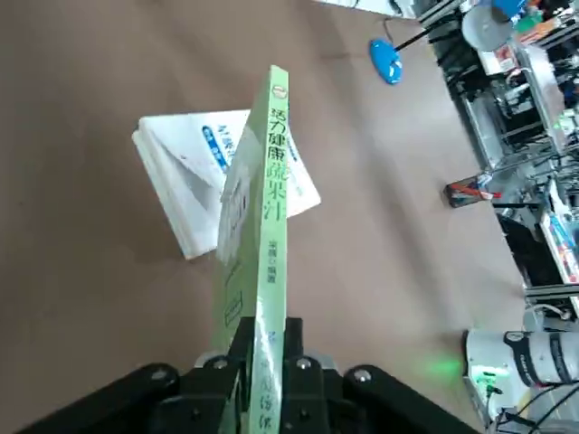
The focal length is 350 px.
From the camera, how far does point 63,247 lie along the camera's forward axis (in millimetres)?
354

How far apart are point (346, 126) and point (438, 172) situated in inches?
17.67

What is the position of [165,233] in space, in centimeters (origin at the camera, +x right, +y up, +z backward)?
(-15.5, -1.4, -43.1)

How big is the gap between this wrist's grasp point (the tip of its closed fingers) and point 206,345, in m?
0.308

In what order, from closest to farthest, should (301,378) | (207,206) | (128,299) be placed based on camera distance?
(301,378), (128,299), (207,206)

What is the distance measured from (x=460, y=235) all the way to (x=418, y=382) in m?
0.525

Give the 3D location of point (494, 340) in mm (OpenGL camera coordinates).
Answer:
(504, -294, -863)

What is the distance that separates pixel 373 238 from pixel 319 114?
28.1 cm

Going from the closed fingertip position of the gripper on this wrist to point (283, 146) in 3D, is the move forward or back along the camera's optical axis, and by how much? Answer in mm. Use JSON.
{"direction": "forward", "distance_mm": 25}

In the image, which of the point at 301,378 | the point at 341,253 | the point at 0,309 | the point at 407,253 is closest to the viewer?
the point at 301,378

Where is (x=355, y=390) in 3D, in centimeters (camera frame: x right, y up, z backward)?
(1.8, -4.8, -9.9)

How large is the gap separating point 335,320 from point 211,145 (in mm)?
353

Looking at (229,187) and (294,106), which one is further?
(294,106)

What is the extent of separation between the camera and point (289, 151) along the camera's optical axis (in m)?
0.558

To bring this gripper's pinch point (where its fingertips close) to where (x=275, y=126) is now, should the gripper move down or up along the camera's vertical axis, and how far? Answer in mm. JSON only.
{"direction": "up", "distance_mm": 102}

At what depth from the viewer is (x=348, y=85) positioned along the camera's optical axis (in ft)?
2.737

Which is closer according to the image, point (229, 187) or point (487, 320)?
point (229, 187)

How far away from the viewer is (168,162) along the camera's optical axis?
16.28 inches

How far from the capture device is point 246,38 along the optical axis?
626 millimetres

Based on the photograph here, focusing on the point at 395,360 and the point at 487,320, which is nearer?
the point at 395,360

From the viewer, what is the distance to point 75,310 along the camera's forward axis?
0.347 metres

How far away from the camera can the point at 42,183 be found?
1.165 ft

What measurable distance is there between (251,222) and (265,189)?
0.021m

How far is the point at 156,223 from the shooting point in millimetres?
426

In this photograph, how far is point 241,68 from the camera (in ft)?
1.959

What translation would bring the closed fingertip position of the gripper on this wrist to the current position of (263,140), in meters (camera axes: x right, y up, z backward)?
(-0.006, 0.094, -0.033)
